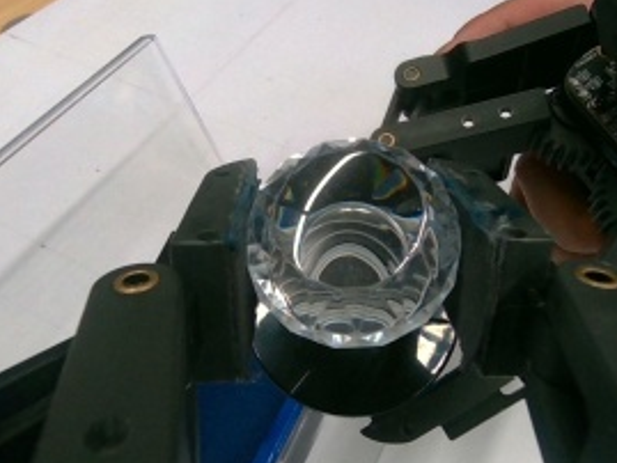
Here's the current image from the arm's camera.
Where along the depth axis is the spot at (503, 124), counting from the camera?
From the lens, the spot at (503, 124) is about 5.5 inches away.

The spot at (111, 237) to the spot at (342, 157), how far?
A string stretched from the spot at (111, 237) to the spot at (342, 157) would measure 7.4 inches.

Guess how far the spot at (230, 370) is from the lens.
The spot at (230, 370) lies at roughly 3.4 inches from the camera.

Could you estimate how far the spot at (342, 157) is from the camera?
Judging by eye, the spot at (342, 157) is 4.0 inches from the camera.

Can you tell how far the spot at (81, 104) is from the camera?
In this image, the depth of the spot at (81, 104) is roughly 7.2 inches.

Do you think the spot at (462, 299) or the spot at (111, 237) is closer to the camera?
Of the spot at (462, 299) and the spot at (111, 237), the one in front from the camera's view is the spot at (462, 299).

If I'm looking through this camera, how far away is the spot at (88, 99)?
Looking through the camera, the spot at (88, 99) is about 7.3 inches away.

